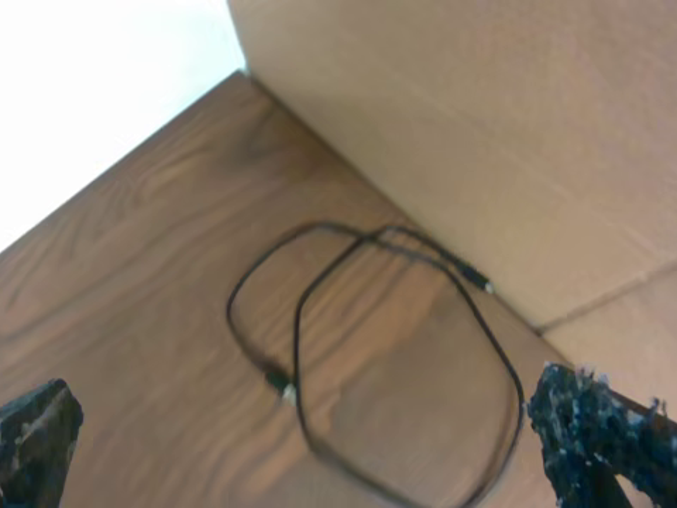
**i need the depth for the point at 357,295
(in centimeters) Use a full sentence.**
Looking through the camera, the point at 357,295 is about 42.0 centimeters away.

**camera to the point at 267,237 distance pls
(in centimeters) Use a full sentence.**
In this image, the depth of the point at 267,237 is roughly 44.2 centimeters.

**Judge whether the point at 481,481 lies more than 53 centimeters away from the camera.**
no

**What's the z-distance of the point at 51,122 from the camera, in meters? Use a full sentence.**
In camera coordinates, the point at 51,122 has a depth of 0.391 meters.

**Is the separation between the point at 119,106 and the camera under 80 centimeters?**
yes

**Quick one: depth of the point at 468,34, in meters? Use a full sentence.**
The point at 468,34 appears at a camera distance of 0.242 meters.

